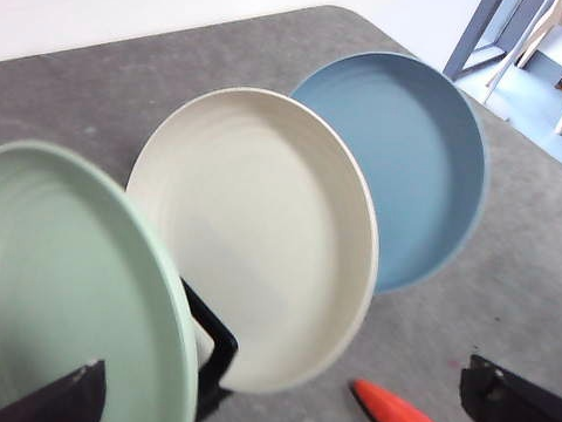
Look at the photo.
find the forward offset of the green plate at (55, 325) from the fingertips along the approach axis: Approx. 15.9 centimeters.
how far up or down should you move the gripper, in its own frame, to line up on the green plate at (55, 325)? Down by 6.6 centimeters.
